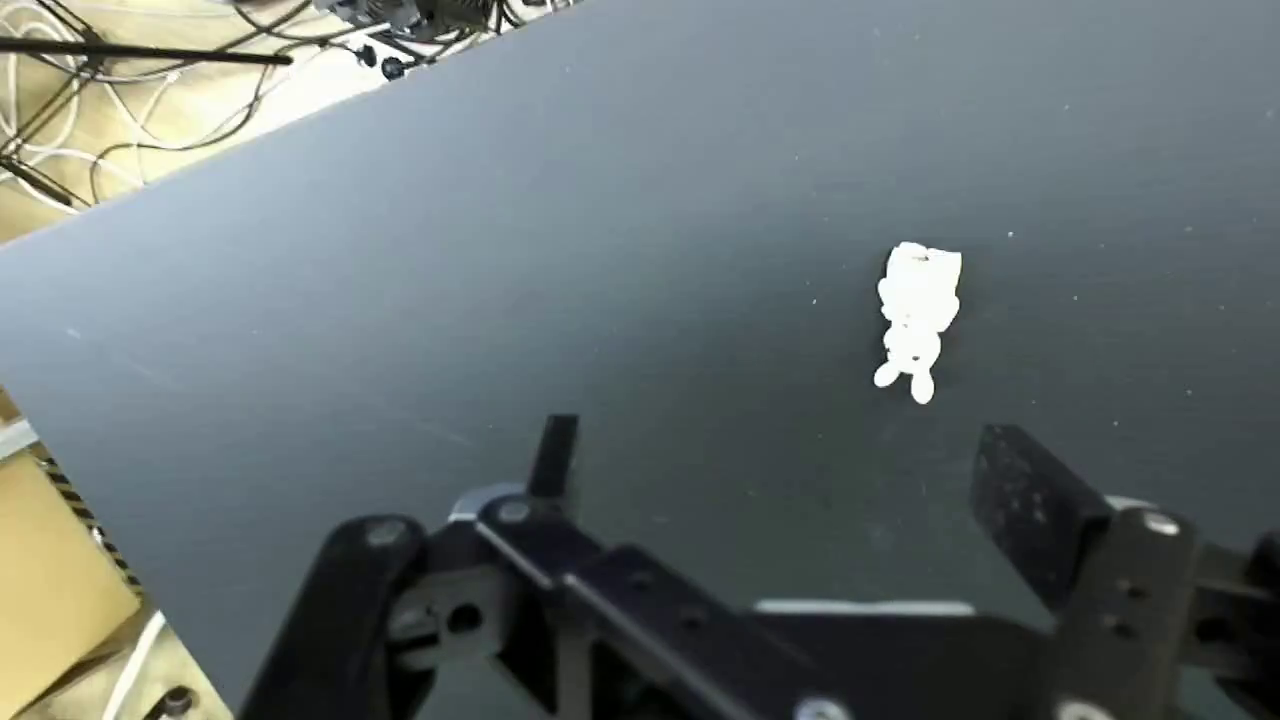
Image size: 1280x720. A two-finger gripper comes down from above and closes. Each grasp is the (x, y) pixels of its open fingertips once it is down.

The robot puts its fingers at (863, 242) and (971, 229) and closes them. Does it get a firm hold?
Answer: No

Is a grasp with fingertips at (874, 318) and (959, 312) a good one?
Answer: Yes

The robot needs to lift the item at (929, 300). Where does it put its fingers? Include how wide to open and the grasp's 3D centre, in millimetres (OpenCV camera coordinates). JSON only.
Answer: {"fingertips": [[865, 308], [970, 296]], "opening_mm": 63, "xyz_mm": [170, -38, 456]}

